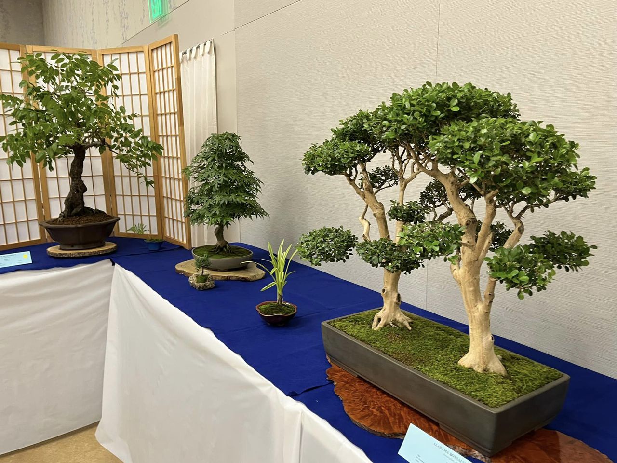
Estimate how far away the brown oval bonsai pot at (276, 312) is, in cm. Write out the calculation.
Endpoints: (256, 310), (297, 310)
Physical size ≈ 13.2 cm
Apparent size = 297 - 256 = 41 px
Focal length ≈ 440 px
Distance = focal length × physical size / apparent size = 440 × 13.2 / 41 = 141.7 cm
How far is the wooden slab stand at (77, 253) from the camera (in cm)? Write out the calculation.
Endpoints: (47, 253), (117, 247)
Physical size ≈ 36.3 cm
Apparent size = √((117 - 47)² + (253 - 247)²) = 70 px
Distance = focal length × physical size / apparent size = 440 × 36.3 / 70 = 228.2 cm
